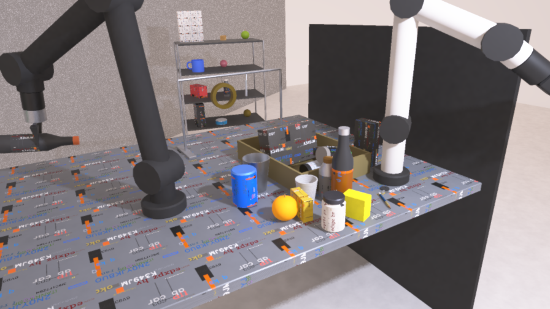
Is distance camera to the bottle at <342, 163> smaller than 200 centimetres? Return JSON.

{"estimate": true}

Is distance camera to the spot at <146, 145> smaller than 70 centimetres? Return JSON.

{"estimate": false}

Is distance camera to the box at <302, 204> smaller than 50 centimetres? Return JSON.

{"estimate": false}

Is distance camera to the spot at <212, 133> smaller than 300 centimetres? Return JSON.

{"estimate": true}

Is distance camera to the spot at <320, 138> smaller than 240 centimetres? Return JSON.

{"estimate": true}

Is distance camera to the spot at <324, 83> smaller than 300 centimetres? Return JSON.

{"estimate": true}

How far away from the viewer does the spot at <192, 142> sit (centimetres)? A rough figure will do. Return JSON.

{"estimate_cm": 165}

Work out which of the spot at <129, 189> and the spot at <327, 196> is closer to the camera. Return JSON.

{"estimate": "spot at <327, 196>"}

